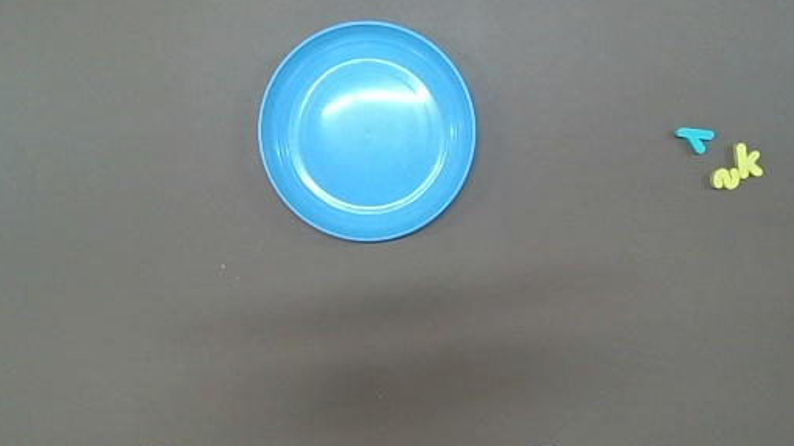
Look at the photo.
What's the camera depth reading for the blue plate at (365, 129)? [centimeters]
Depth: 56.3 cm.
The blue plate at (365, 129): how wide? [centimeters]
Close to 19.6 cm.
